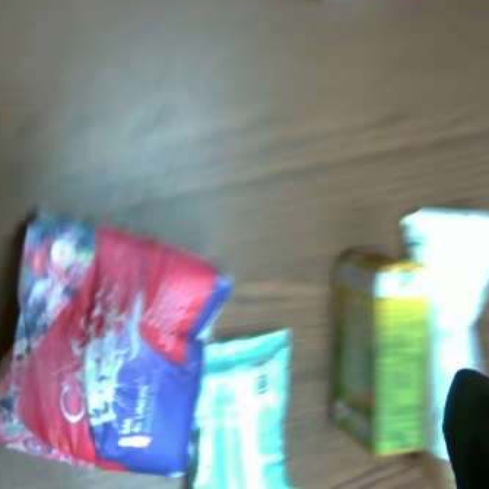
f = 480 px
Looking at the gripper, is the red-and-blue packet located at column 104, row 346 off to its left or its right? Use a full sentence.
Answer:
The red-and-blue packet located at column 104, row 346 lies to the gripper's left.
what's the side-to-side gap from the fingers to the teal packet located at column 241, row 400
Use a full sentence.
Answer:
The lateral offset of the teal packet located at column 241, row 400 from the gripper fingertips is 3.6 centimetres right.
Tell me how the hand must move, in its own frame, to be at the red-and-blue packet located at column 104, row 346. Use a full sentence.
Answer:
In the end effector's own frame, reaching the red-and-blue packet located at column 104, row 346 takes a move of 4.6 centimetres left, 9.7 centimetres down and 13.0 centimetres forward.
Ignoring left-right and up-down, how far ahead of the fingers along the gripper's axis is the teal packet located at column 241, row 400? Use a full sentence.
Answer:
Along the tool axis, the teal packet located at column 241, row 400 sits beyond the tool tip by 17.2 centimetres.
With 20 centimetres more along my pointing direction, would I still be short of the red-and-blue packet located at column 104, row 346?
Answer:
Nope.
